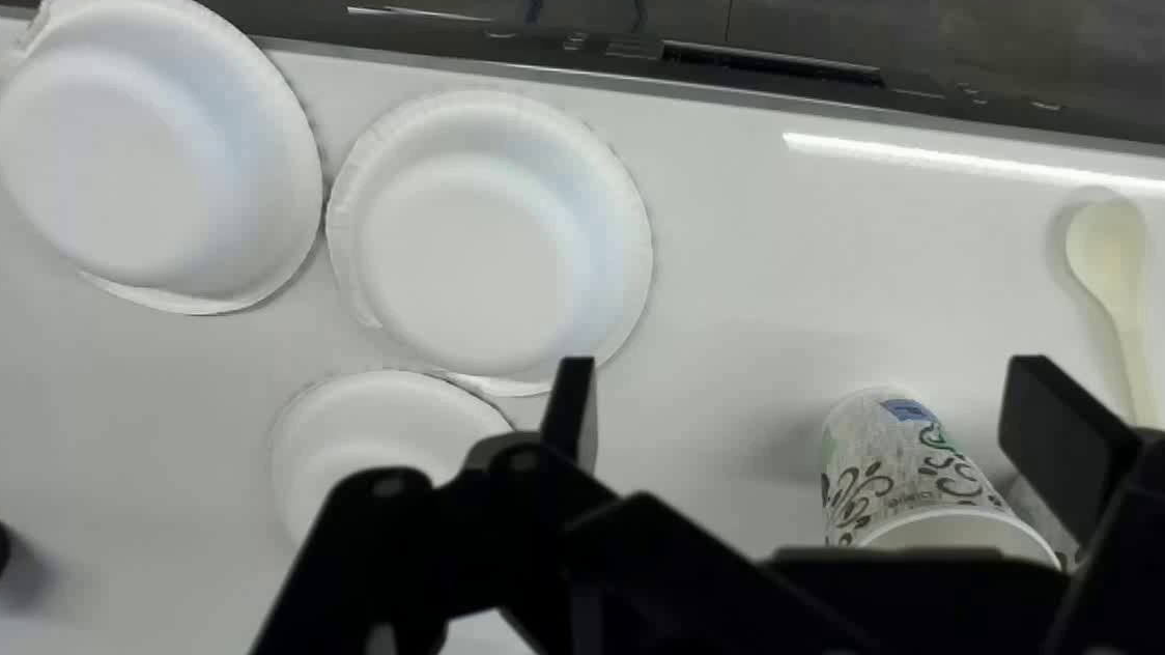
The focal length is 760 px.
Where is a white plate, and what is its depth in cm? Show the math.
Location: (155, 153)
Opposite edges: (79, 268), (240, 33)
Apparent size = √((240 − 79)² + (268 − 33)²) = 285 px
True size ≈ 13.0 cm
Distance from the camera = focal length × true size ÷ apparent size = 760 × 13.0 ÷ 285 = 34.7 cm
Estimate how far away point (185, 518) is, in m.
0.460
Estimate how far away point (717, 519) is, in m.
0.436
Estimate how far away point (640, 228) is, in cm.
35.6
